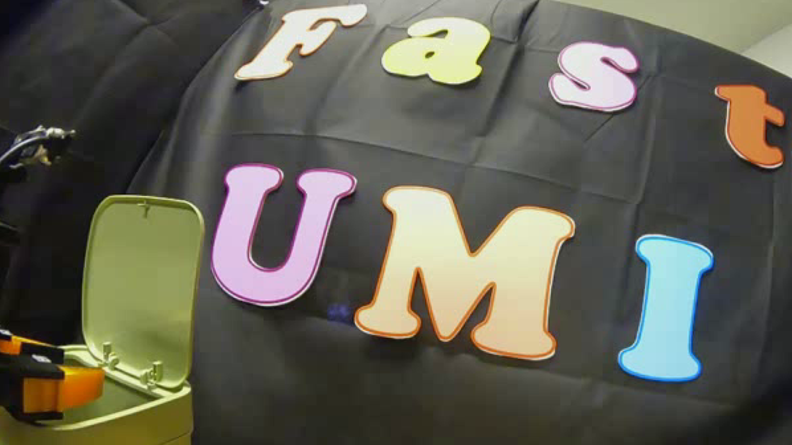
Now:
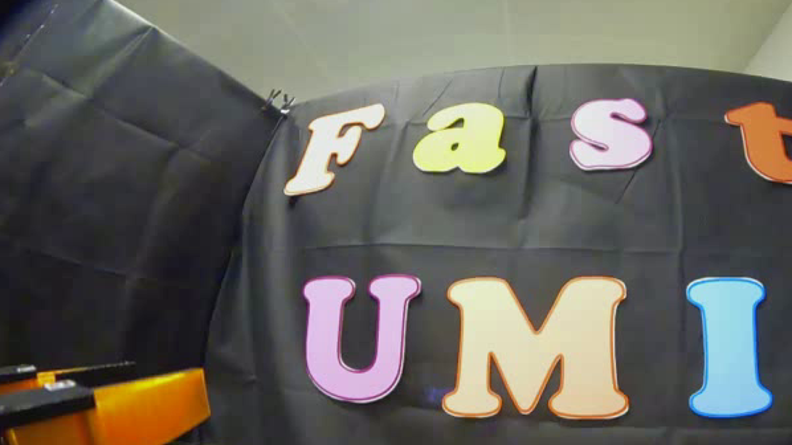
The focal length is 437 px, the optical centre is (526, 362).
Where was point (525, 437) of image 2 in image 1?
[438, 368]
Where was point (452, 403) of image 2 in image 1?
[365, 318]
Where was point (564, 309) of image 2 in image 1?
[506, 235]
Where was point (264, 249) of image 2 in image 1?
[196, 130]
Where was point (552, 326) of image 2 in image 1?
[490, 251]
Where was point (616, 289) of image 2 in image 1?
[565, 226]
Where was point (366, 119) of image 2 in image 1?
[344, 17]
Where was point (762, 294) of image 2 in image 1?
[710, 264]
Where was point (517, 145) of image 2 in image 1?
[496, 65]
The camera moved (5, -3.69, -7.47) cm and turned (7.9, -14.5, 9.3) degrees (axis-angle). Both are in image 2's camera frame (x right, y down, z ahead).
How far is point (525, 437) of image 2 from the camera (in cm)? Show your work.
Same point in image 1: (438, 368)
Lens distortion: too large to triangulate
Estimated depth ~ 83.8 cm
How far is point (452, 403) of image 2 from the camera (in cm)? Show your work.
Same point in image 1: (365, 318)
Lens distortion: too large to triangulate
Estimated depth ~ 86.0 cm
